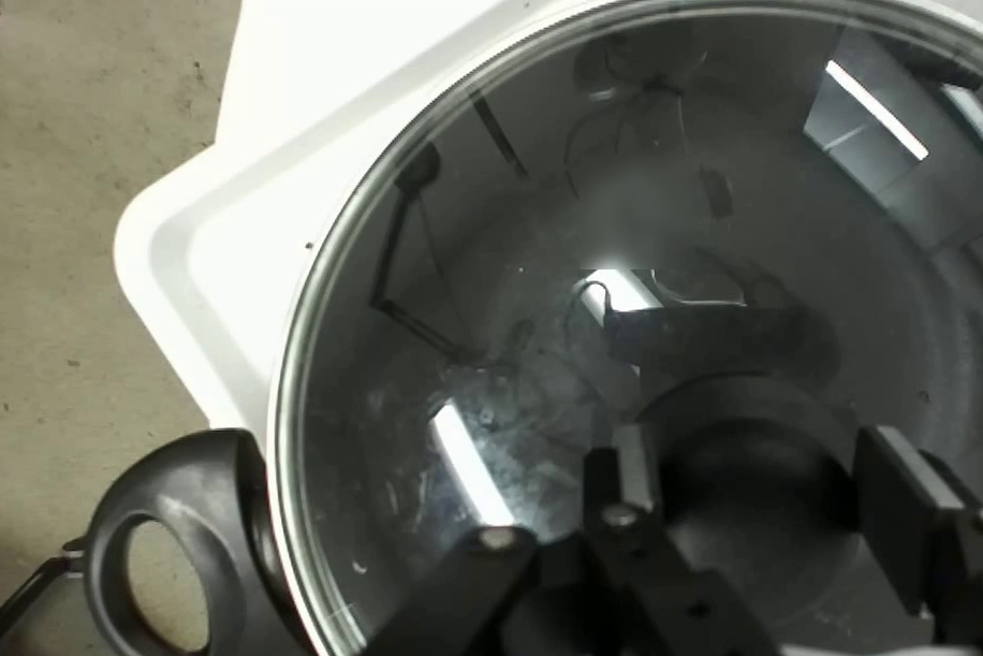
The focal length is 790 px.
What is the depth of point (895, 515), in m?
0.148
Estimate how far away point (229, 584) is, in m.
0.254
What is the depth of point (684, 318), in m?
0.219
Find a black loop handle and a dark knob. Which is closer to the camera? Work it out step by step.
Black loop handle: pixel (241, 580), depth ≈ 25.3 cm
Dark knob: pixel (758, 494), depth ≈ 16.6 cm
Comparison: 16.6 < 25.3
Closer: dark knob
